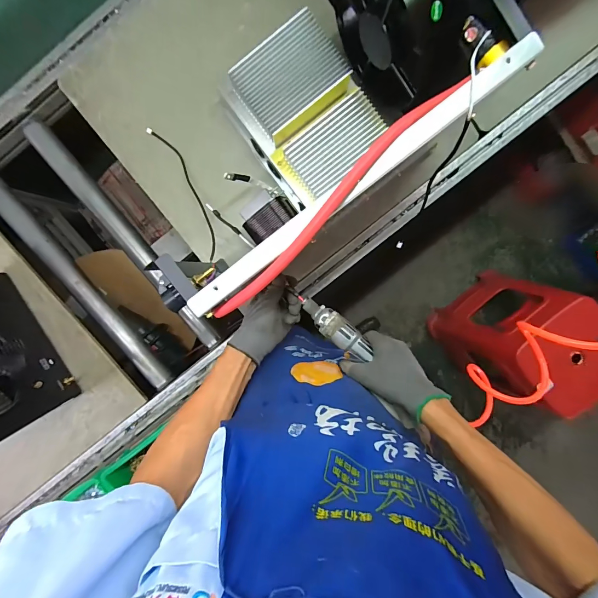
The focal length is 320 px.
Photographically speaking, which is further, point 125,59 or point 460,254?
point 460,254

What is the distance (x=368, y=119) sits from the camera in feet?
1.772

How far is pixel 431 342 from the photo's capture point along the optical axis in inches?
54.99

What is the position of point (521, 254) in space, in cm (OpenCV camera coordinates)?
(93.2, -18.7, 136.1)

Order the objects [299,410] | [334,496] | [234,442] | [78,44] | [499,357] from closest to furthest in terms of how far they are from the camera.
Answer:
[334,496] → [234,442] → [299,410] → [78,44] → [499,357]

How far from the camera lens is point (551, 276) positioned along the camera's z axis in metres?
1.395

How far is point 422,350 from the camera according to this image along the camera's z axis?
4.747ft

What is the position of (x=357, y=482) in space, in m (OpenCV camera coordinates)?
(0.051, 0.157, 0.279)

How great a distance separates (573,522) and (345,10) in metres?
0.753

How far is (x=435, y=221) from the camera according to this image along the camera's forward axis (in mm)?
1312

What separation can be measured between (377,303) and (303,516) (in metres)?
1.253

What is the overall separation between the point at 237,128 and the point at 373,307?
0.982 m

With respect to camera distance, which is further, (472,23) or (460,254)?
(460,254)

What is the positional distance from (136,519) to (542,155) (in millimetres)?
1683

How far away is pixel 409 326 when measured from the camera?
1444 mm

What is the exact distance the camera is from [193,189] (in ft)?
2.091

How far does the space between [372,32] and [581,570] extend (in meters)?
0.696

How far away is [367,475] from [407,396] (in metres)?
0.191

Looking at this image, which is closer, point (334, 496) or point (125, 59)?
point (334, 496)

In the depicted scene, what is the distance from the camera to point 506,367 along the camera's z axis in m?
1.028

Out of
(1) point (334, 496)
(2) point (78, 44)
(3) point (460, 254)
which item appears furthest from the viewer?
(3) point (460, 254)

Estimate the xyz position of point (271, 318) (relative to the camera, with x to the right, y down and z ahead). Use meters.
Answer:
(-0.043, 0.031, 0.517)

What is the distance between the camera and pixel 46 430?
2.299ft
